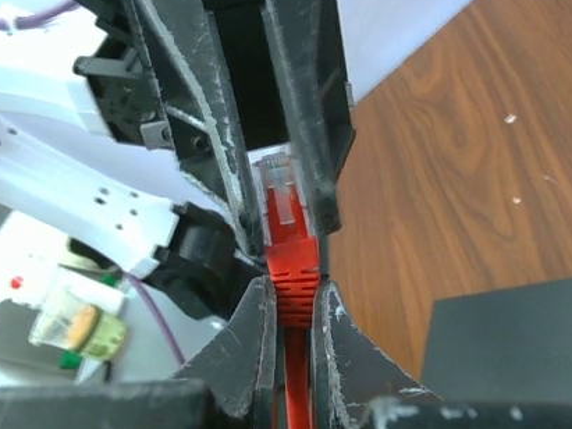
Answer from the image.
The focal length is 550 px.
- Which is the far one, the surface at x=379, y=357 or the plug at x=288, y=234?
- The farther one is the plug at x=288, y=234.
- Can you tell me which is farther away, the surface at x=465, y=372 or the surface at x=226, y=291?
- Probably the surface at x=226, y=291.
- Estimate the true distance between the surface at x=226, y=291 and the plug at x=288, y=234.
- About 39.4 centimeters.
- Tell me the depth offset from the surface at x=498, y=355 to the surface at x=517, y=280.
- About 4.9 centimeters.
